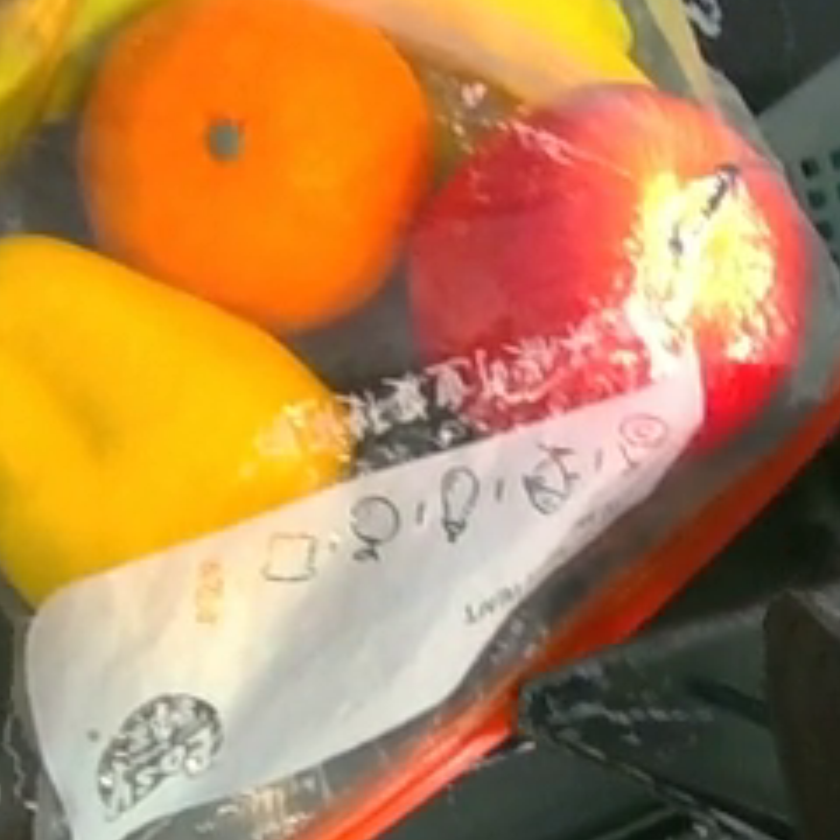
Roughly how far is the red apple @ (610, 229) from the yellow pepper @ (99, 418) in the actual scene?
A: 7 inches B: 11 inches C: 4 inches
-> C
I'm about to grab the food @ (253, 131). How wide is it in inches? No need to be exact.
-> 3 inches
